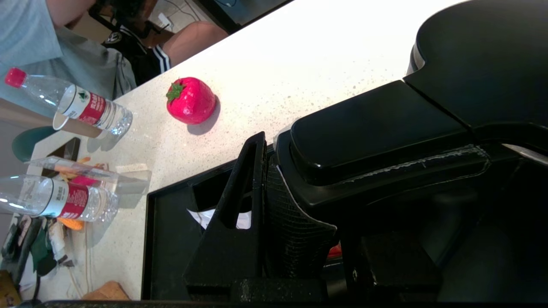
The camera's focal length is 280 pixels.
**Question:** Could you tell me whether the strawberry toy seen at <191, 101> would fit into a gap 11 cm wide? Yes or no?
**Answer:** yes

**Question:** What distance separates the strawberry toy seen at <191, 101> from the camera?
**Answer:** 43 cm

